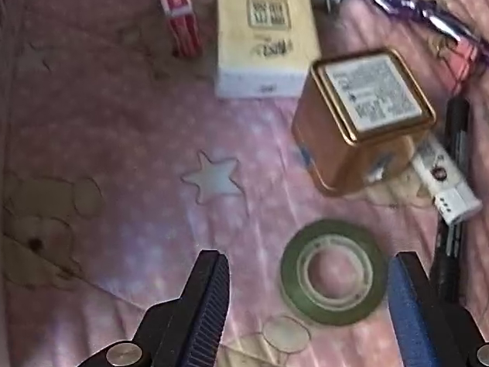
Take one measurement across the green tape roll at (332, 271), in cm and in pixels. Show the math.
Real span ≈ 5.0 cm
Edge pixels: (333, 217), (333, 326)
Span in pixels = 326 − 217 = 109 px
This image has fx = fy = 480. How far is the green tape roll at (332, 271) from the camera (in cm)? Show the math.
Depth = focal length × real span ÷ span in pixels = 480 × 5.0 ÷ 109 = 22.0 cm
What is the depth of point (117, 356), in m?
0.075
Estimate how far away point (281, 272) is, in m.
0.204
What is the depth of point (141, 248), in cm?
19.6
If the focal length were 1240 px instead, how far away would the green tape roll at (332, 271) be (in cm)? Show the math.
Depth = focal length × real span ÷ span in pixels = 1240 × 5.0 ÷ 109 = 56.9 cm
